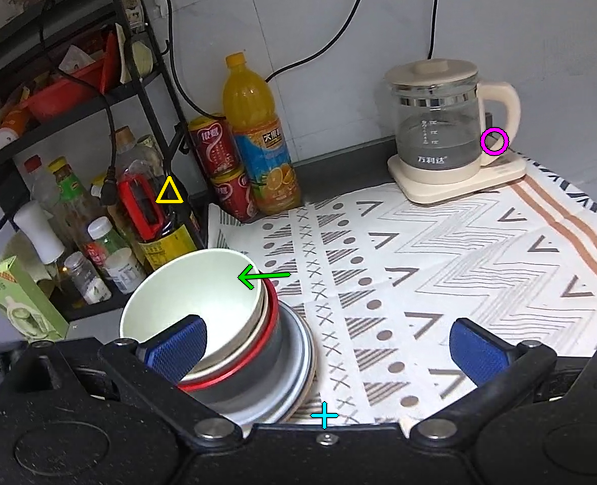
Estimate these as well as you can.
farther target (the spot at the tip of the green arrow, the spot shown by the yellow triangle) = the spot shown by the yellow triangle
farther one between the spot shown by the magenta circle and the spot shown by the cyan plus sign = the spot shown by the magenta circle
